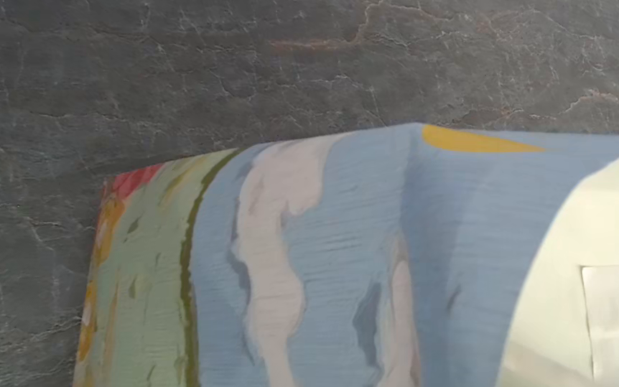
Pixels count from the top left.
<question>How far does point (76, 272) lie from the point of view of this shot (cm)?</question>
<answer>Roughly 32.7cm from the viewpoint.</answer>
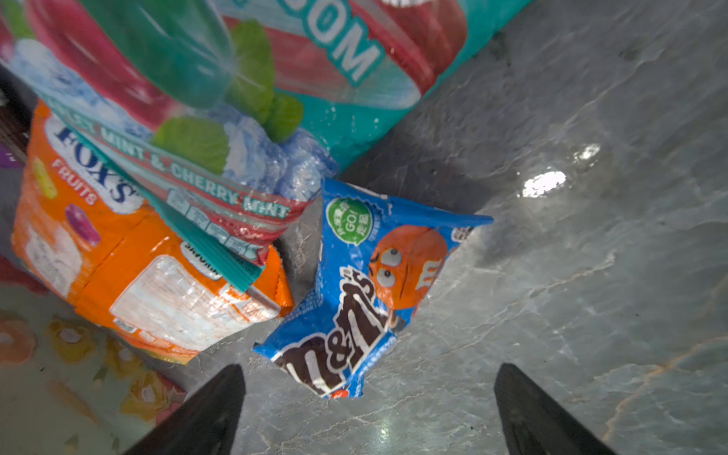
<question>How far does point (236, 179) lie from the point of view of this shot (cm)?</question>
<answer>Roughly 9.1cm from the viewpoint.</answer>
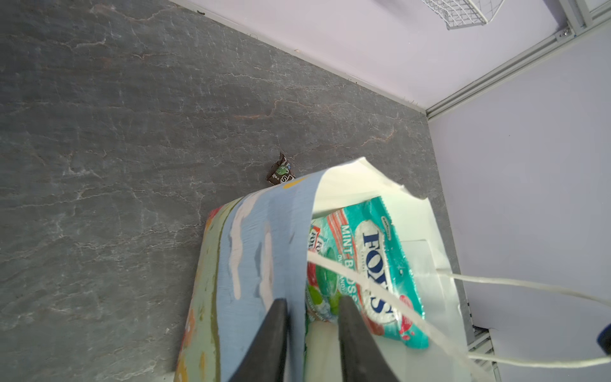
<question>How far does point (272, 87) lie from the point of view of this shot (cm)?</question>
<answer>Roughly 45.9cm from the viewpoint.</answer>
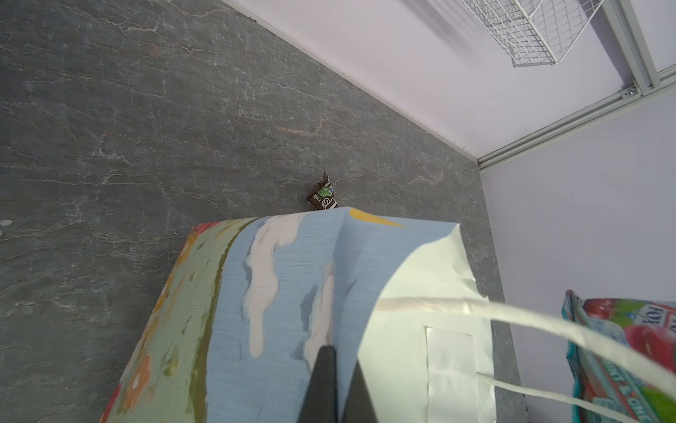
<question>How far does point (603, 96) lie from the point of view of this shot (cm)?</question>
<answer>Roughly 67.0cm from the viewpoint.</answer>
